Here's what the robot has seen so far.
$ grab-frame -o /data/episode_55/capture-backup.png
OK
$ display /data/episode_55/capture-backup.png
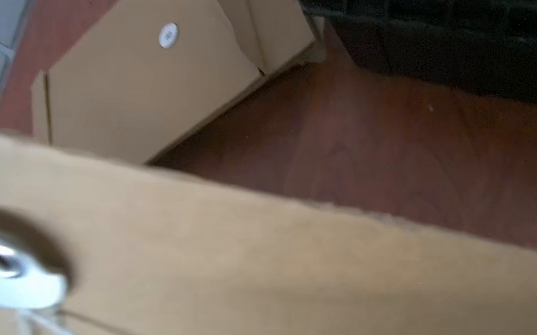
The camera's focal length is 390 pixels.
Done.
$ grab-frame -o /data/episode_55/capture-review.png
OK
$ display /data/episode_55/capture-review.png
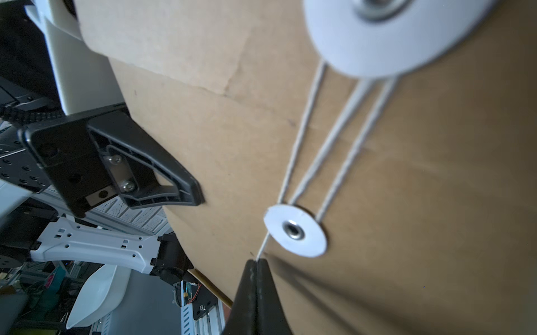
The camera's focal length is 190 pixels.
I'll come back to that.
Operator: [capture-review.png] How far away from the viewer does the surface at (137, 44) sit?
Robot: 2.6 inches
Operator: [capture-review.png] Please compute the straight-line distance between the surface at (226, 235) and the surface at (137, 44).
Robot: 3.8 inches
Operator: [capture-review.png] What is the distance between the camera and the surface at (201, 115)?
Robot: 2.6 inches
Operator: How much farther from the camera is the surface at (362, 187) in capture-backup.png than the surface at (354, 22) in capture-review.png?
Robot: 10.6 inches
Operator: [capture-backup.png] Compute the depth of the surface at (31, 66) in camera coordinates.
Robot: 22.7 inches
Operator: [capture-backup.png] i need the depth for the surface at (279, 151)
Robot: 13.6 inches
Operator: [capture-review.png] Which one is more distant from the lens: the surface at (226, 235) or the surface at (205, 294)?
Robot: the surface at (205, 294)
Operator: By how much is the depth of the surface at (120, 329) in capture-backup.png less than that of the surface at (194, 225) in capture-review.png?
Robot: 2.3 inches
